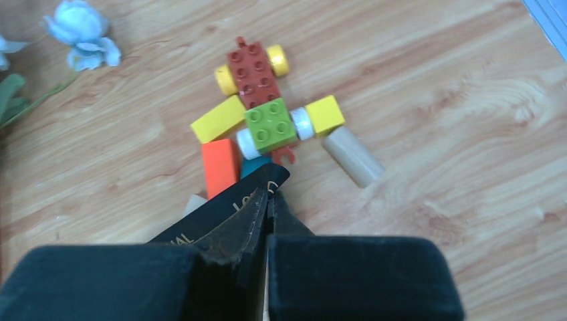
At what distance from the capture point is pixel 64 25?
0.256m

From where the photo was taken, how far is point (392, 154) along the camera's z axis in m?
0.245

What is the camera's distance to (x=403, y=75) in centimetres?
25.4

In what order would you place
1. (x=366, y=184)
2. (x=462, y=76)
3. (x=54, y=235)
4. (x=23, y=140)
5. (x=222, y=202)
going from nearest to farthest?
1. (x=222, y=202)
2. (x=366, y=184)
3. (x=462, y=76)
4. (x=54, y=235)
5. (x=23, y=140)

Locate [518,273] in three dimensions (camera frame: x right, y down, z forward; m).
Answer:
(0.182, 0.088, 0.218)

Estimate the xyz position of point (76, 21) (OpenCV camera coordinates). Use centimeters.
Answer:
(-18.4, -12.4, 25.6)

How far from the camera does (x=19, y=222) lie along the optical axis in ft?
0.918

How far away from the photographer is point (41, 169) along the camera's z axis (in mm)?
286

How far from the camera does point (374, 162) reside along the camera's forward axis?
22.5cm

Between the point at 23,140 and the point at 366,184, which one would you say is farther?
the point at 23,140

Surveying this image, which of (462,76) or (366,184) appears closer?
(366,184)

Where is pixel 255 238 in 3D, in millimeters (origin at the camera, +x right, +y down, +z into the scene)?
(-7, 23, 82)

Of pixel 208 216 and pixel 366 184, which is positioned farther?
pixel 366 184

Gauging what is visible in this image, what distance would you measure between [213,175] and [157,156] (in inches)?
2.92

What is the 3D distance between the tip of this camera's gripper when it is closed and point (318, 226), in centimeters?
10.8

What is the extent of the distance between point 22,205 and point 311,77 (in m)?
0.310

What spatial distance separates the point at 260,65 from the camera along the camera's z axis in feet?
0.793

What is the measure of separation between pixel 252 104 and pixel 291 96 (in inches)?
1.73

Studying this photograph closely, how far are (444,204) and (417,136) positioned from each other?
0.196 feet

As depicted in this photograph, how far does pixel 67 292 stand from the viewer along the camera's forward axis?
31 mm

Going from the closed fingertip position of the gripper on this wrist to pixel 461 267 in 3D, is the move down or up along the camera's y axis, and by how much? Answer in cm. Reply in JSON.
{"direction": "down", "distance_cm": 6.8}

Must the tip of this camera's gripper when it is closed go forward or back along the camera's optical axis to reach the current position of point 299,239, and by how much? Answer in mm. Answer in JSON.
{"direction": "back", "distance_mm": 114}

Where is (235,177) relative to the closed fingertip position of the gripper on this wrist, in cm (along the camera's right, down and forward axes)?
(-3.1, -0.3, 8.5)

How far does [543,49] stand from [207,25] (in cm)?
30.5

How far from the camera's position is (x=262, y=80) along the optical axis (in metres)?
0.239

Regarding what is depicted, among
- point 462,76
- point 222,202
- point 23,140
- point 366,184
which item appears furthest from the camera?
point 23,140

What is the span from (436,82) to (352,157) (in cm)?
10.6
